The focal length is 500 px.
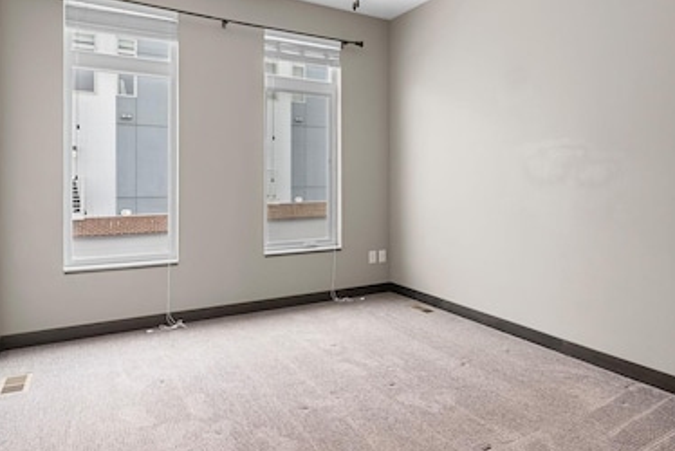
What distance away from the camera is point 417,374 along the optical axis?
3.02 meters

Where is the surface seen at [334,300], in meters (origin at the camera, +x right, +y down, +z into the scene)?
(0.01, 0.68, 4.82)

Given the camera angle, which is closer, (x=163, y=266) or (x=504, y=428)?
(x=504, y=428)

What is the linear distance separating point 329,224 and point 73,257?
6.73ft

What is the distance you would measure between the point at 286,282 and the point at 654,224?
3.04 m

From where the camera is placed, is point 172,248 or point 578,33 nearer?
point 578,33

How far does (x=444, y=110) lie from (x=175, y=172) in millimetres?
2249

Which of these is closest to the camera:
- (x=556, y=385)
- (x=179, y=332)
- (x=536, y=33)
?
(x=556, y=385)

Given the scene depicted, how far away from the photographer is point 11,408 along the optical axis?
2861mm

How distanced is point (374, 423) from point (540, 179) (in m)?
1.93

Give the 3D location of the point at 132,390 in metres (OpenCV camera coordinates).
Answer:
(-1.07, 0.88, 3.02)

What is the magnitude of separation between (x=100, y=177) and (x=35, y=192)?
415 mm

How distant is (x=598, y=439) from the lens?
7.11 feet

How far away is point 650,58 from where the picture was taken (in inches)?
98.8

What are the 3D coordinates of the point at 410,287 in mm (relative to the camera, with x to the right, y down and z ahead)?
(729, 585, 4832)

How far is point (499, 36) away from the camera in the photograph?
3.57 meters

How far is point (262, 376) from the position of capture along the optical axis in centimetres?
311

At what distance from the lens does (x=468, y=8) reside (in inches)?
151

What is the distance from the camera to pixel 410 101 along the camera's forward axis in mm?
4657

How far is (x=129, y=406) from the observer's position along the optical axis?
2.81 m

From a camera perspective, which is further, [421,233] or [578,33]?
[421,233]

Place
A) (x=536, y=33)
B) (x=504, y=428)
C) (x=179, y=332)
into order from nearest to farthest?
(x=504, y=428)
(x=536, y=33)
(x=179, y=332)

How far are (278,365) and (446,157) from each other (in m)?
2.16
